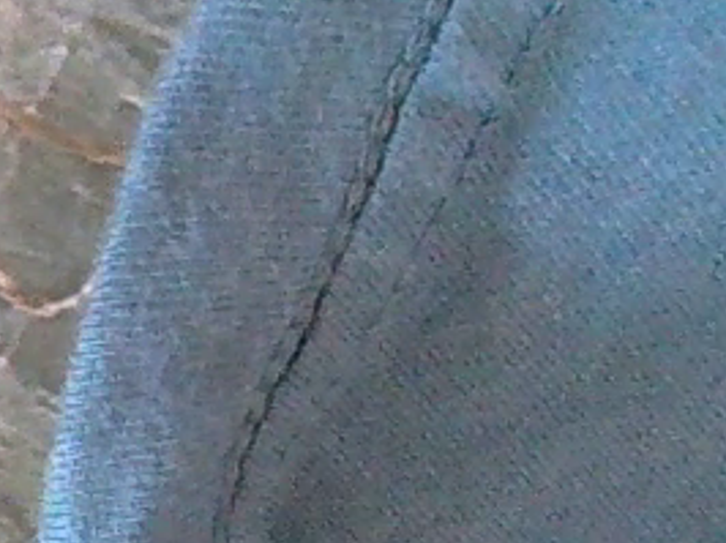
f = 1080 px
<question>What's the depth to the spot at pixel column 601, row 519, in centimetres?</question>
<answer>Roughly 8.4 centimetres.</answer>
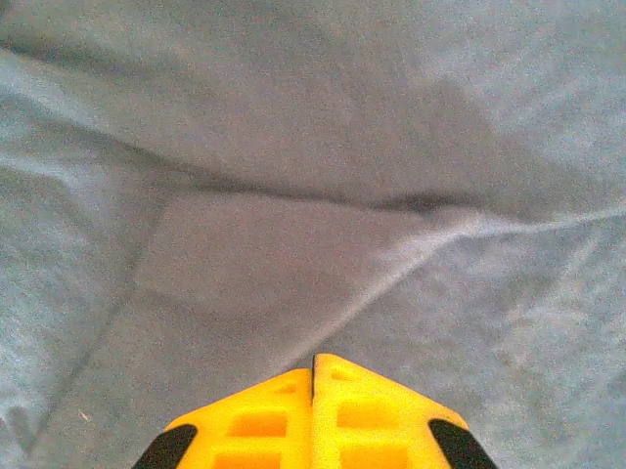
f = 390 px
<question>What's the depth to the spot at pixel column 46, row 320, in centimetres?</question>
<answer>Roughly 14.5 centimetres.</answer>
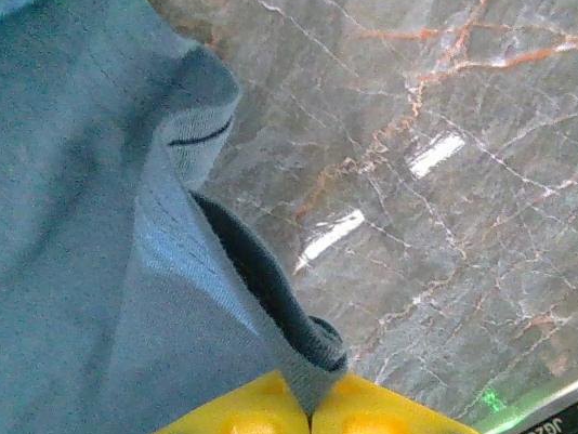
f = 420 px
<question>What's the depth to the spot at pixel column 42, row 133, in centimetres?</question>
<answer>Roughly 12.0 centimetres.</answer>
